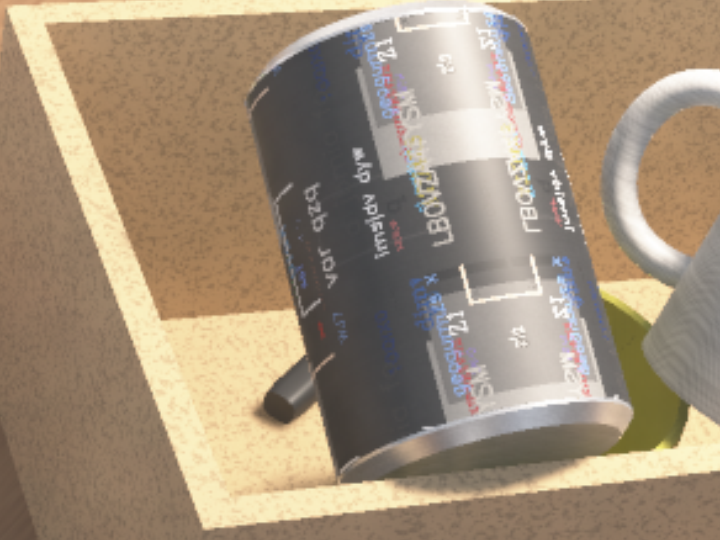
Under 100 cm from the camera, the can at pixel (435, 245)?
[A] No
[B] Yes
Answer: [B]
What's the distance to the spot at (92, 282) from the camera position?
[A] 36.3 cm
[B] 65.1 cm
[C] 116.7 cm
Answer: [B]
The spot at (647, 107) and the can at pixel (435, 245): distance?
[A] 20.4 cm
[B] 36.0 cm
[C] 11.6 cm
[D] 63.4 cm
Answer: [C]
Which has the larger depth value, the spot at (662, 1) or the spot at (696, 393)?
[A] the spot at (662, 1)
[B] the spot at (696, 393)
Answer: [A]
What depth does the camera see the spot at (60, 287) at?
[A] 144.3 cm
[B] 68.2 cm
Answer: [B]
